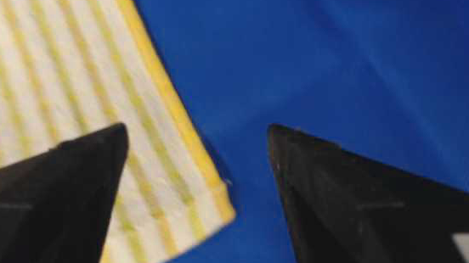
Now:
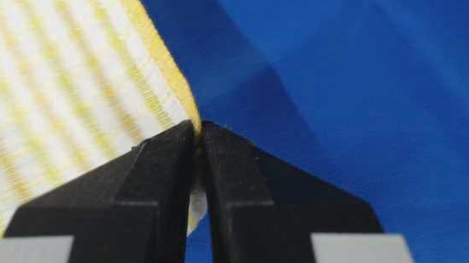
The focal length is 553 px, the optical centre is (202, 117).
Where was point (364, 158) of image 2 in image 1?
hidden
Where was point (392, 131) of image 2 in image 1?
hidden
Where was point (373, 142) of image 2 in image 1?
hidden
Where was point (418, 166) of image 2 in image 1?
hidden
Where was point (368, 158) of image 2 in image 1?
hidden
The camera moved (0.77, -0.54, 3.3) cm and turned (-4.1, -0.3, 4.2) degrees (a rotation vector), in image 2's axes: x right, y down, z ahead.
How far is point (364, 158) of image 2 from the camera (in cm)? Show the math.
Match in image 1: hidden, so can't triangulate
Depth ≈ 20.4 cm
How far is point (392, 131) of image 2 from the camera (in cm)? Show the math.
Match in image 1: hidden, so can't triangulate
Depth ≈ 20.6 cm
